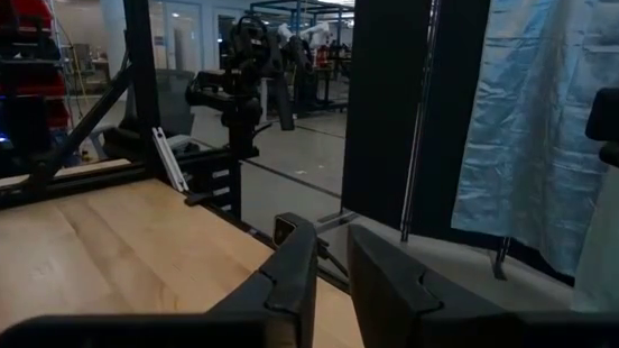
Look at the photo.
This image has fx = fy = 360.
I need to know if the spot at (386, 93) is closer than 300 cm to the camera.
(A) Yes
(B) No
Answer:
A
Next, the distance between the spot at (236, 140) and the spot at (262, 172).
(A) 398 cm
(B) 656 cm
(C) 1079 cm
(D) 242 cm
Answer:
D
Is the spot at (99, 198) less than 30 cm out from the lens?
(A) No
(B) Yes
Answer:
A
